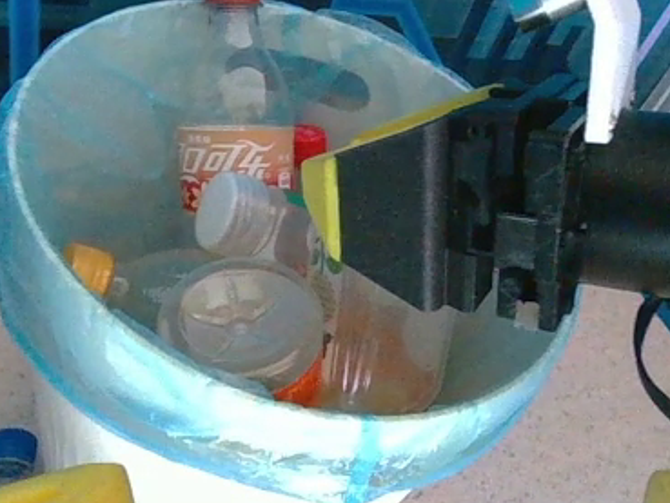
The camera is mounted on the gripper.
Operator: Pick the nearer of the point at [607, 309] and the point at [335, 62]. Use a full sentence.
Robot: Of the point at [607, 309] and the point at [335, 62], the one in front from the camera's view is the point at [335, 62].
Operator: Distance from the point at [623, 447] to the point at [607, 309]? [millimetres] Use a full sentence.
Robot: The direct distance between the point at [607, 309] and the point at [623, 447] works out to 179 mm.
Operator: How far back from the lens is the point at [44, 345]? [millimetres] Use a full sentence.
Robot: The point at [44, 345] is at a depth of 253 mm.
